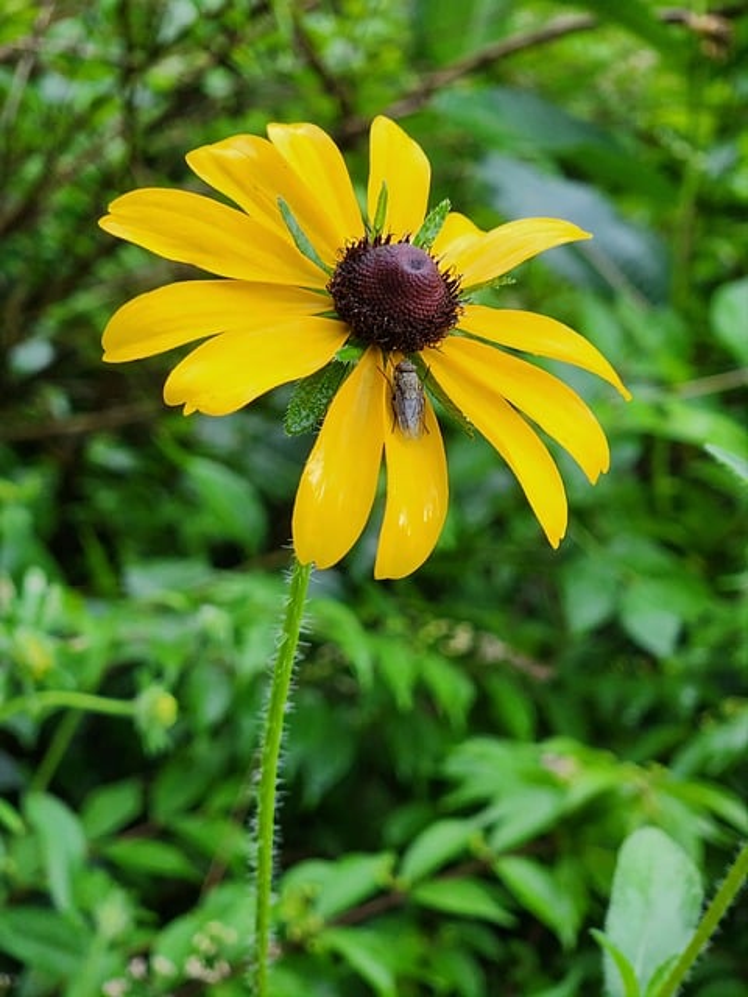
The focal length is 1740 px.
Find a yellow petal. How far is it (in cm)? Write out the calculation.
Location: (200, 315)
Edges: (103, 335), (323, 296)
Apparent size = sqrt((323 - 103)^2 + (335 - 296)^2) = 223 px
Actual size: about 2.7 cm
Depth = focal length * actual size / apparent size = 1740 * 2.7 / 223 = 21.1 cm
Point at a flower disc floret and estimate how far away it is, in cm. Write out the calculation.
Location: (395, 295)
Edges: (337, 267), (455, 324)
Apparent size = sqrt((455 - 337)^2 + (324 - 267)^2) = 131 px
Actual size: about 1.7 cm
Depth = focal length * actual size / apparent size = 1740 * 1.7 / 131 = 22.6 cm
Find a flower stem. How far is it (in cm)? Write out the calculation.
Location: (271, 771)
Edges: (253, 993), (293, 563)
Apparent size = sqrt((293 - 253)^2 + (993 - 563)^2) = 432 px
Actual size: about 5.3 cm
Depth = focal length * actual size / apparent size = 1740 * 5.3 / 432 = 21.3 cm
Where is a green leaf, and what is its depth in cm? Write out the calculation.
Location: (56, 845)
Edges: (45, 793), (72, 908)
Apparent size = sqrt((72 - 45)^2 + (908 - 793)^2) = 118 px
Actual size: about 2.1 cm
Depth = focal length * actual size / apparent size = 1740 * 2.1 / 118 = 31.0 cm
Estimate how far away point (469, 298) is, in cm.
23.2
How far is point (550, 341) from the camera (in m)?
0.22
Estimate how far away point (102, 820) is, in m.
0.33
